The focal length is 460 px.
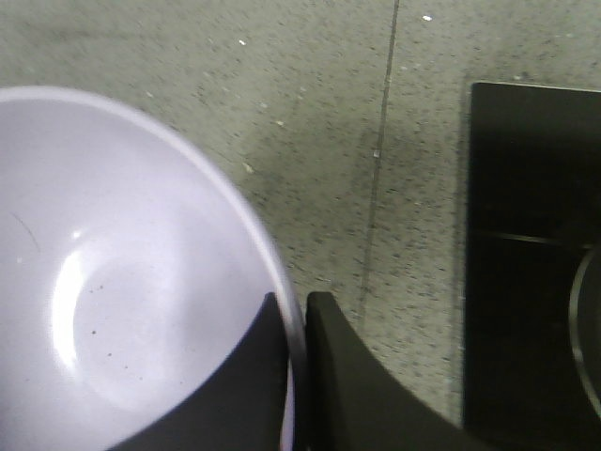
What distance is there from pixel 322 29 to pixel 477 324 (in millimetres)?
254

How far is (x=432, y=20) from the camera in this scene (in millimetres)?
373

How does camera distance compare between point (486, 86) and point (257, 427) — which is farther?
point (486, 86)

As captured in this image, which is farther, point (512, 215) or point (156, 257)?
point (512, 215)

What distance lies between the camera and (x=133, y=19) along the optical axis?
0.401 m

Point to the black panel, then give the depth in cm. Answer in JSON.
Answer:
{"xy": [531, 244], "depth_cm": 29.4}

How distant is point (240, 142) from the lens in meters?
0.346

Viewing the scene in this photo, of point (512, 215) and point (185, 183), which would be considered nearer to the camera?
point (185, 183)

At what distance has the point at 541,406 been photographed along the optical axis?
25.9 centimetres

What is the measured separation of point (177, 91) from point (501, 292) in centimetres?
27.7

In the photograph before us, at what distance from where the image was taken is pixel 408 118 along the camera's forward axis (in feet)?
1.117

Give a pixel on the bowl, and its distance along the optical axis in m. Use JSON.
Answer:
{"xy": [121, 300], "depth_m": 0.157}

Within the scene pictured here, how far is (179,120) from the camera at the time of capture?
1.176ft

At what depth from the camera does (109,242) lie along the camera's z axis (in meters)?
0.155

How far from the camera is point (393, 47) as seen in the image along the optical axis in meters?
0.366

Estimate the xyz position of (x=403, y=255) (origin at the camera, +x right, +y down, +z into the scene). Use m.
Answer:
(0.067, 0.029, 0.302)

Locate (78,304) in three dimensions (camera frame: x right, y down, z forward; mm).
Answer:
(-76, 32, 158)

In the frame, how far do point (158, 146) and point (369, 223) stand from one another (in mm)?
205

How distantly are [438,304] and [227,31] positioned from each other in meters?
0.273
